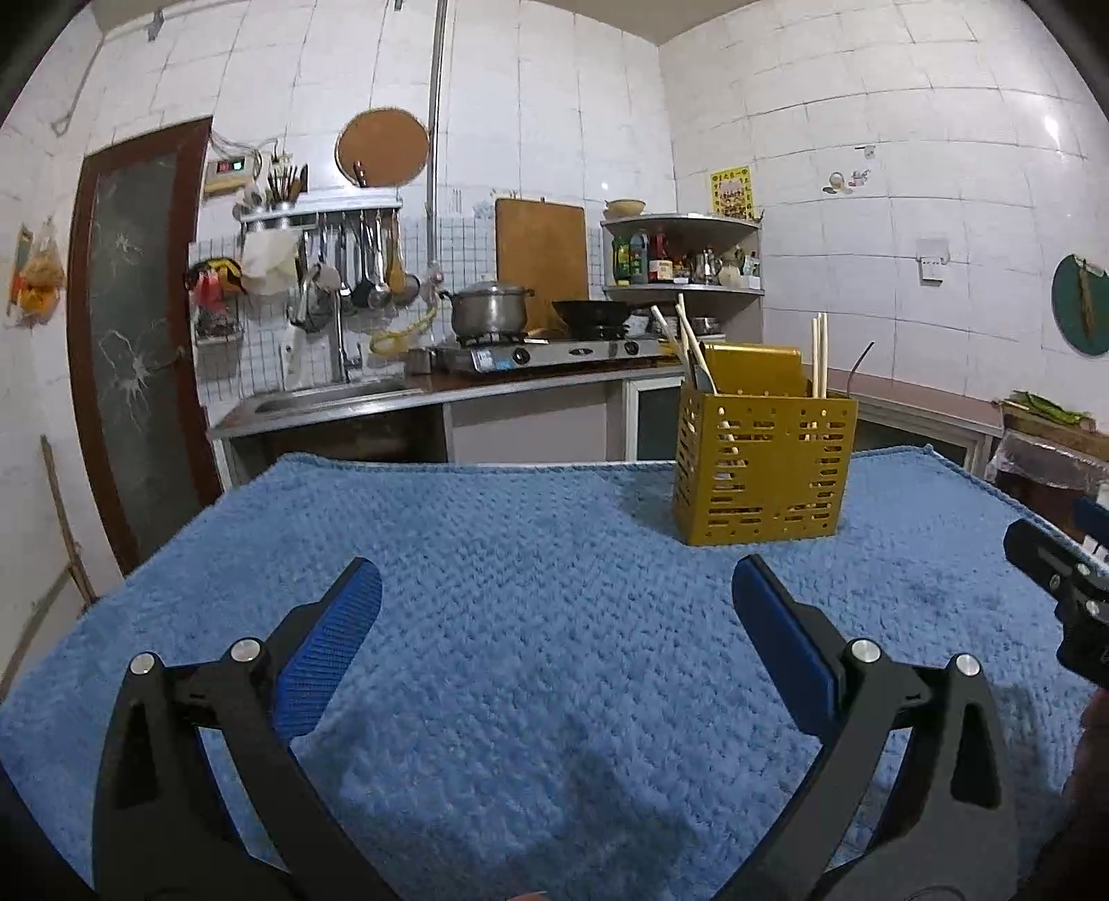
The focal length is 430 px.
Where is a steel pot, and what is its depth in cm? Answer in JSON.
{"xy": [489, 316], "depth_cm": 126.7}
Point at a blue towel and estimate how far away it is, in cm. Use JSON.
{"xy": [527, 555], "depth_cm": 33.8}
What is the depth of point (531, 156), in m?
1.575
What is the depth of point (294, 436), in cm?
94.5
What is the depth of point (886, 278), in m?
1.204
